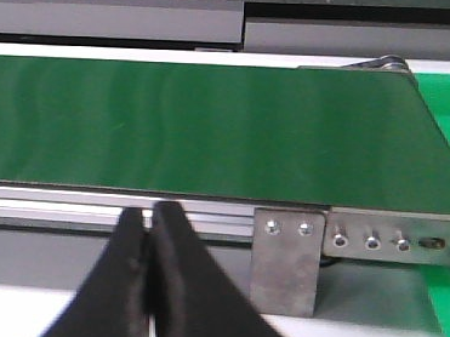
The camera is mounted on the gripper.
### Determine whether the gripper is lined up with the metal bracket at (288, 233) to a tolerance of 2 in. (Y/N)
N

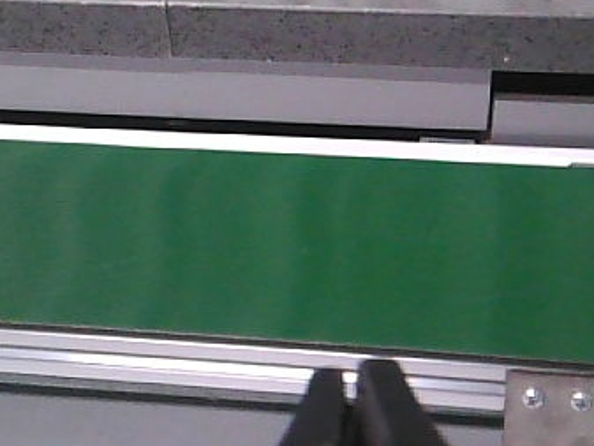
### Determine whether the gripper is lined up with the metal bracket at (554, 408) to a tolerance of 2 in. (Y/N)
N

